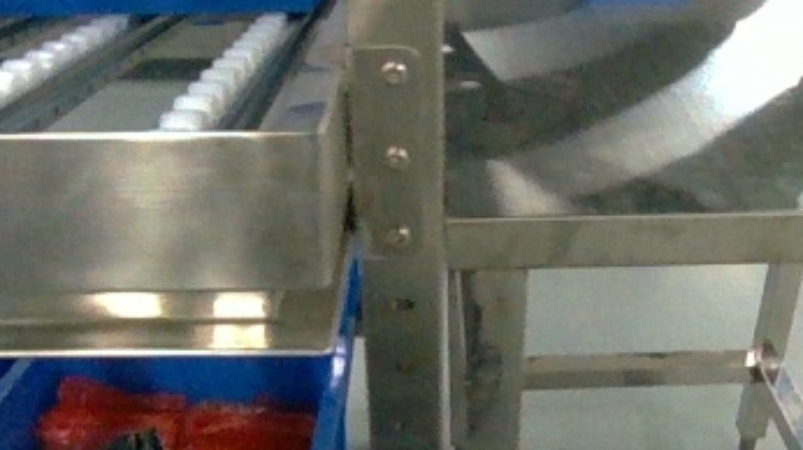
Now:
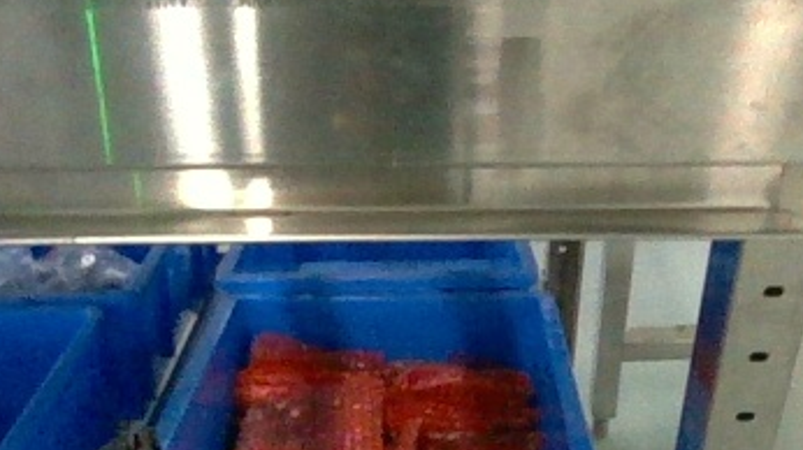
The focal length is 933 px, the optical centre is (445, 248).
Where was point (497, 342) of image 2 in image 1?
[299, 385]
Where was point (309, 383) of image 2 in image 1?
[106, 426]
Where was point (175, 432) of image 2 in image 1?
out of view
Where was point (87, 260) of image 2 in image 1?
out of view
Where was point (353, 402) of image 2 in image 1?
hidden
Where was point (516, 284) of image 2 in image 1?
hidden
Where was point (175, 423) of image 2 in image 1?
out of view
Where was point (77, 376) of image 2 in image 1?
out of view
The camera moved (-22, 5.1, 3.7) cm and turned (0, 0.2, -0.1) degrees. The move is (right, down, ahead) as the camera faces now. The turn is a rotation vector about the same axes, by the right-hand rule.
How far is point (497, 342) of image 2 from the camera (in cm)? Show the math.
In image 1: (299, 385)
Lens distortion: small
Without the rotation = (299, 385) rotated by (0, -0.2, 0.1) degrees = (295, 385)
Disparity in x = 295 - 497 = -202 px
Pixels from centre = 295 - 445 = -150 px
Depth = (focal length * move right - pixels from centre * move ahead) / disparity = (933 * (-22) - (-150) * 3.7) / (-202) = (-20526 - (-555)) / (-202) = -19971 / (-202) = 98.9 cm
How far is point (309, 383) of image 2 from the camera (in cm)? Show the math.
In image 1: (106, 426)
Lens distortion: small
Without the rotation = (106, 426) rotated by (0, -0.2, 0.1) degrees = (102, 426)
Disparity in x = 102 - 309 = -207 px
Pixels from centre = 102 - 445 = -343 px
Depth = (focal length * move right - pixels from centre * move ahead) / disparity = (933 * (-22) - (-343) * 3.7) / (-207) = (-20526 - (-1269.1)) / (-207) = -19256.9 / (-207) = 93.0 cm
